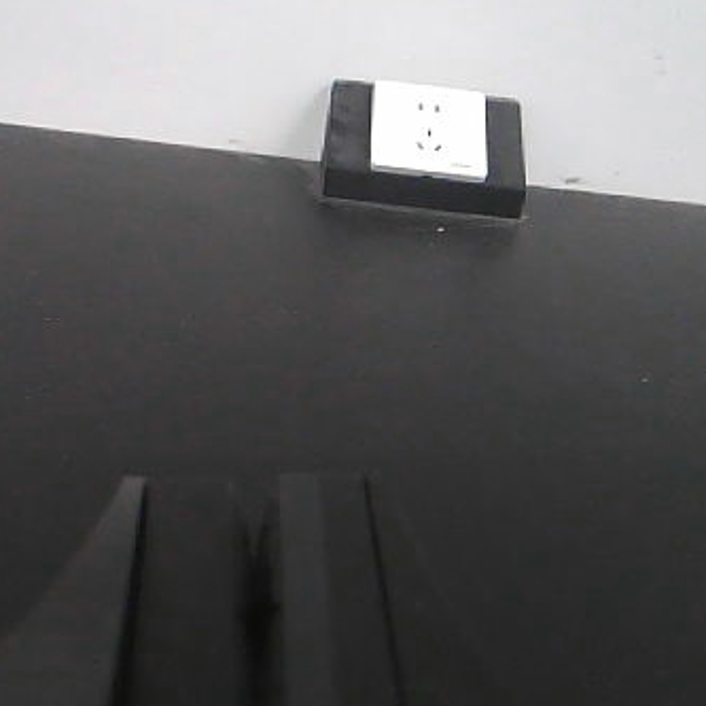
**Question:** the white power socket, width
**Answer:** The real width of the white power socket is roughly 8.4 centimeters.

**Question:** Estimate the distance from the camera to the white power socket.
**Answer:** The camera is separated from the white power socket by 78.0 centimeters.

